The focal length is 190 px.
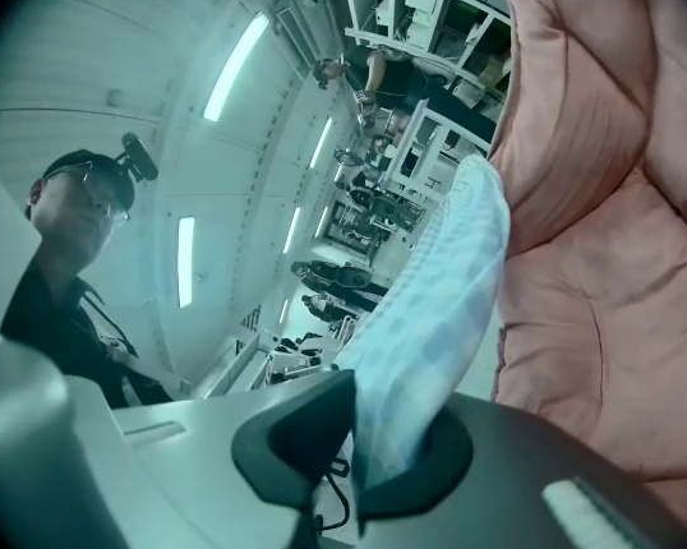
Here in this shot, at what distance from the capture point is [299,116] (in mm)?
2992

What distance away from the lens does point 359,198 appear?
9.652ft

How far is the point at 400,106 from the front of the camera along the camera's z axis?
1.063m

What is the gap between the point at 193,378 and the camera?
296.1cm

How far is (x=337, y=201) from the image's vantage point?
14.181 feet

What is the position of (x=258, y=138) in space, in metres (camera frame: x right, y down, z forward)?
(-1.350, -2.096, 2.537)

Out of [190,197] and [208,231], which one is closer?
[190,197]

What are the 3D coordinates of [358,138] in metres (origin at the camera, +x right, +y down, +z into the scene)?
(0.343, -3.759, 4.676)

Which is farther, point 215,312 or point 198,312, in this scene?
point 215,312

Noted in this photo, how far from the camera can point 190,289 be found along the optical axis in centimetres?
215.9

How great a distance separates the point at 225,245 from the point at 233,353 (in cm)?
232.4

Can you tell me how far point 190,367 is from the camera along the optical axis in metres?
3.029

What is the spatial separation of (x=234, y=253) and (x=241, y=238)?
1.067 ft

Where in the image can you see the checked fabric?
(439, 327)

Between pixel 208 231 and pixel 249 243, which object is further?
pixel 249 243

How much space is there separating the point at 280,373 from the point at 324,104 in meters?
5.092

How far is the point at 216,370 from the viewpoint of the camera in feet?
10.982

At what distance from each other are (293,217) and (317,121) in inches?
89.79
